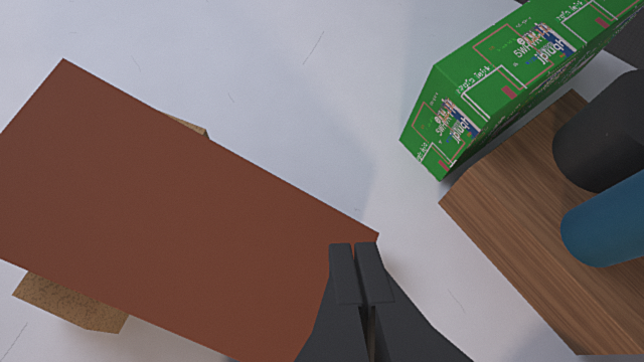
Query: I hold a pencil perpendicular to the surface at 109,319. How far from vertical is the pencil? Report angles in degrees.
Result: 90
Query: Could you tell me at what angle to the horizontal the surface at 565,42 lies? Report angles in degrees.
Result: 0
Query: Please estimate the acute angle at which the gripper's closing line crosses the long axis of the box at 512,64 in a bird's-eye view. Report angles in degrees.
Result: 35
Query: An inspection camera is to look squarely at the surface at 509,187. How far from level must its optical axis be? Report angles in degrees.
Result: 90
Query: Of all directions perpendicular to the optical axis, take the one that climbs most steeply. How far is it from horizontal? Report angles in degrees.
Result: 23
